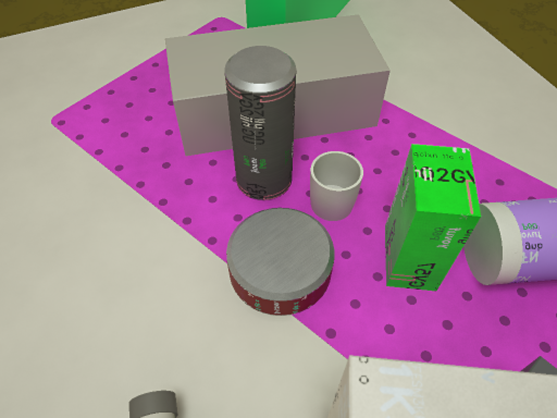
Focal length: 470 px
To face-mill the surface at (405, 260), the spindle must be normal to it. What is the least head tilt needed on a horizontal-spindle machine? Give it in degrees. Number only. 0
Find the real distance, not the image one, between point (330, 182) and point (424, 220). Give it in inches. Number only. 6
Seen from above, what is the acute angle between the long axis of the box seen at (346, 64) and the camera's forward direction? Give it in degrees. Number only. 77
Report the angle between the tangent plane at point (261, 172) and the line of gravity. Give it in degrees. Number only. 0
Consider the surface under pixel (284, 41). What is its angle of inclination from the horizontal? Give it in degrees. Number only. 0
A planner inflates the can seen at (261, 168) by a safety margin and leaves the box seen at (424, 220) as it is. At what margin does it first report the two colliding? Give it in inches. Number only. 4
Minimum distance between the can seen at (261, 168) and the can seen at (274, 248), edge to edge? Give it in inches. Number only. 1
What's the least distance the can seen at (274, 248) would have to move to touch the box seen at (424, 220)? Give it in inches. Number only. 2
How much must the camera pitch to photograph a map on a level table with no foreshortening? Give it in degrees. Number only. 36
